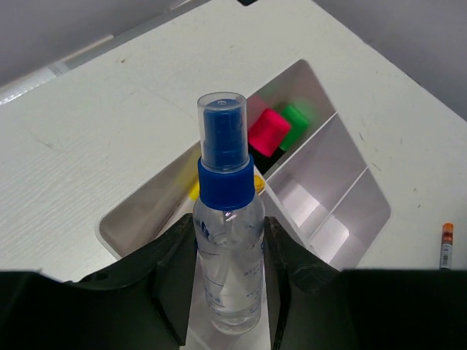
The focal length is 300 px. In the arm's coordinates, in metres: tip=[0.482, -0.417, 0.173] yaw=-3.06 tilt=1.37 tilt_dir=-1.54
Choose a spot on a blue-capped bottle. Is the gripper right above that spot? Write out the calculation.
Blue-capped bottle: at (229, 208)
Going straight down, the gripper lands at: (230, 222)
Error right in the image ≈ -0.006 m
Error up in the image ≈ -0.005 m, ignoring height (the point only appears above the landing spot because of the viewpoint)
Image right, in the arm's axes = (cos(yaw), sin(yaw)) = (cos(-3.06), sin(-3.06)) = (-0.997, -0.082)
Image up, in the arm's axes = (-sin(yaw), cos(yaw)) = (0.082, -0.997)
Move = error right × image right + error up × image up = -0.006 × (-0.997, -0.082) + (-0.005) × (0.082, -0.997) = (0.006, 0.005) m
New position = tip + move = (0.482, -0.417) + (0.006, 0.005) = (0.488, -0.412) m
Distance to move = √(0.006² + 0.005²) = 0.008 m
Lined up (within 0.02 m)? 0.008 < 0.02, so yes
